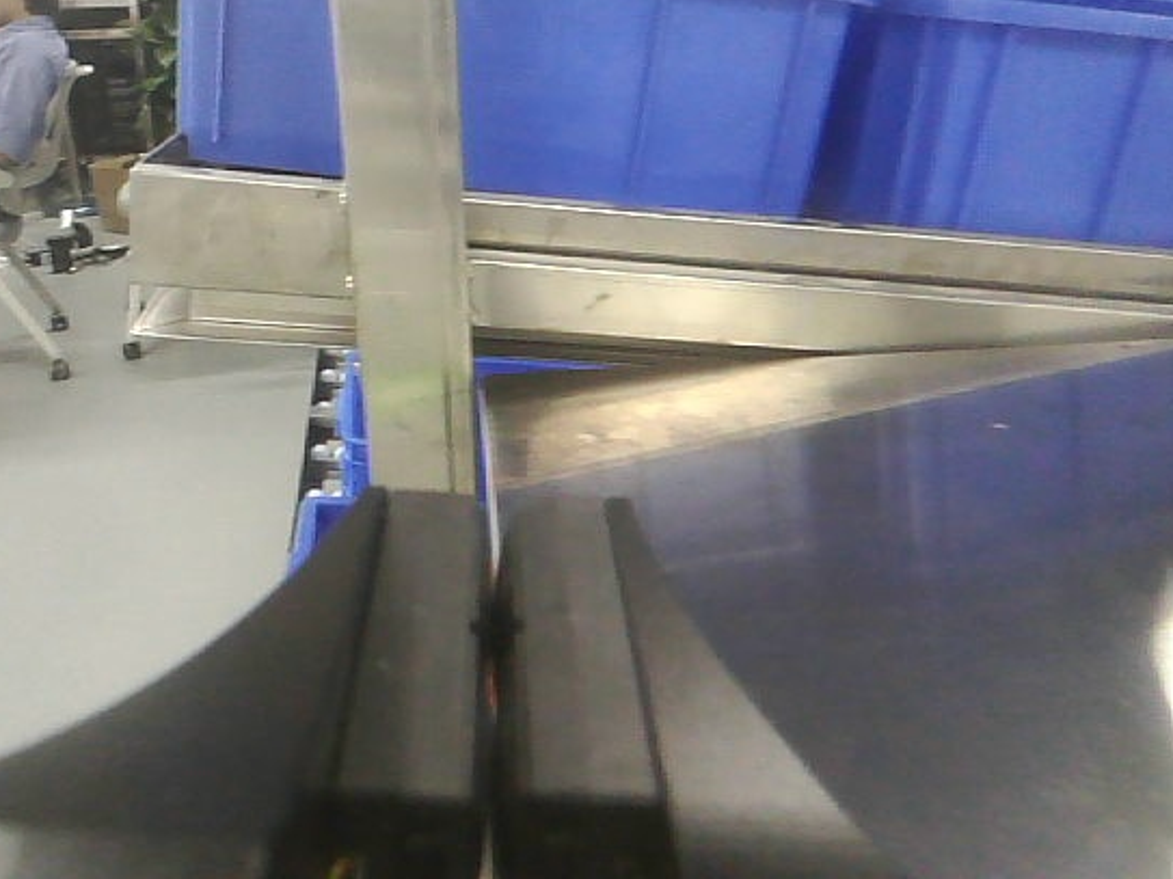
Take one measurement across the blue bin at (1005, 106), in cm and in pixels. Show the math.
Physical size ≈ 14.5 cm
Edges: (995, 231), (1014, 1)
Size in pixels = sqrt((1014 - 995)^2 + (231 - 1)^2) = 231 px
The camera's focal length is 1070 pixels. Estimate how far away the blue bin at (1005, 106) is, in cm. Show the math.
Distance from the camera = focal length * physical size / size in pixels = 1070 * 14.5 / 231 = 67.2 cm
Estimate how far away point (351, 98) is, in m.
0.55
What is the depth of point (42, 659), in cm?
170.1
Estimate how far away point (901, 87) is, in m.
0.72
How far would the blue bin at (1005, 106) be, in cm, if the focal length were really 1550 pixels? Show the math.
Distance from the camera = focal length * physical size / size in pixels = 1550 * 14.5 / 231 = 97.3 cm
